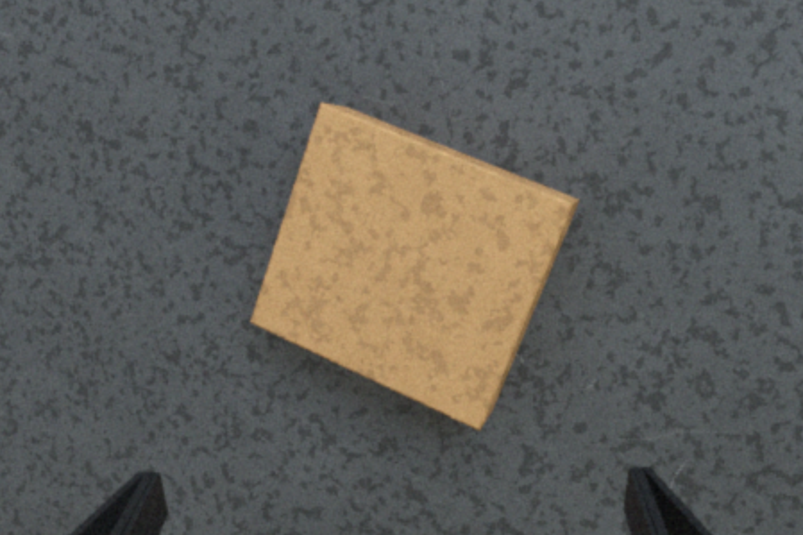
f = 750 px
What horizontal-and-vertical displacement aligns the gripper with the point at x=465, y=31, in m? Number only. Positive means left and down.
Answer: (-0.016, -0.068)
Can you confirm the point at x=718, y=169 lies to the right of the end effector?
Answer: Yep.
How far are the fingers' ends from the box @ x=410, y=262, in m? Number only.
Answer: 0.084
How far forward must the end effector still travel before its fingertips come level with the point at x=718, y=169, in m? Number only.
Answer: 0.090
